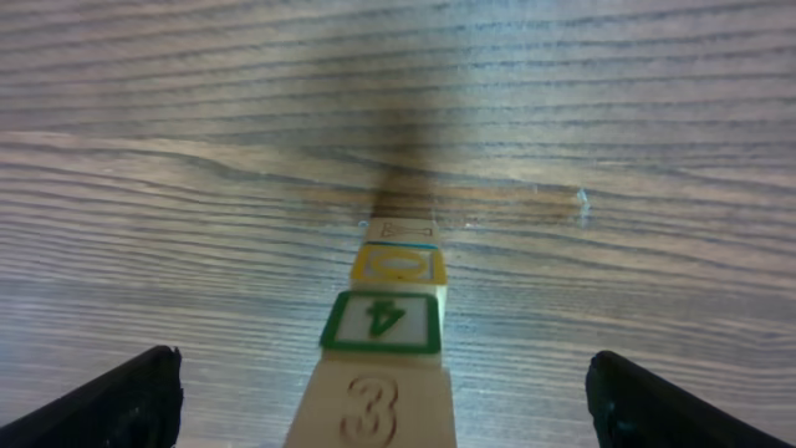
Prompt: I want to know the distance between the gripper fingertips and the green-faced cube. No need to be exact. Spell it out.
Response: twelve millimetres

